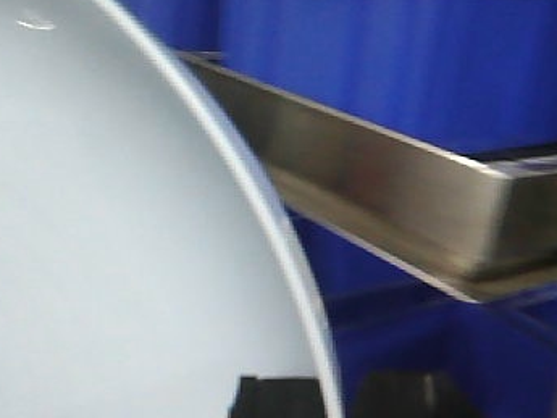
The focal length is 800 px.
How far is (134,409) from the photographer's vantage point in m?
0.14

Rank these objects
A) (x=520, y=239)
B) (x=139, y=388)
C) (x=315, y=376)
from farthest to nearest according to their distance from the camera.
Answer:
(x=520, y=239), (x=139, y=388), (x=315, y=376)

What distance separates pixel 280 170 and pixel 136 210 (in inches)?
24.88

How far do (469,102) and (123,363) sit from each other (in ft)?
1.97

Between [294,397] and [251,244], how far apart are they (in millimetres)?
32

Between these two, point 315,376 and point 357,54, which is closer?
point 315,376

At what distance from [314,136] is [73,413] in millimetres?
592

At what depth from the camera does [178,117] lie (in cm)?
13.0

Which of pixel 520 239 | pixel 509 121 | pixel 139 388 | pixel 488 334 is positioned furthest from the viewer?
pixel 488 334

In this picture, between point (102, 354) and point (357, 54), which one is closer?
point (102, 354)

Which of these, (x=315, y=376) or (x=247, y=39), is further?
(x=247, y=39)

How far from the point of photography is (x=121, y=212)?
0.14 m

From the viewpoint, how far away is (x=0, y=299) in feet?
0.50

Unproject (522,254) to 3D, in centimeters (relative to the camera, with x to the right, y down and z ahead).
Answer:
(18.8, 3.5, 61.1)

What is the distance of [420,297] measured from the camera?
1.37 m

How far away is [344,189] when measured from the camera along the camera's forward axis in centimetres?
70.5

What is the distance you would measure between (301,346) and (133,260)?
35 mm

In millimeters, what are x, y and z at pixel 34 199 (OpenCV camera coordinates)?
(-43, -2, 147)

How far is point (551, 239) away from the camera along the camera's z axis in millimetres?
630

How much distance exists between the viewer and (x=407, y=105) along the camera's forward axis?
2.223ft

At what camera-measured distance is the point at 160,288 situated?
141mm

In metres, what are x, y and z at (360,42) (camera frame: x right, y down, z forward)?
(0.072, -0.147, 0.705)

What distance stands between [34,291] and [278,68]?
0.68 meters
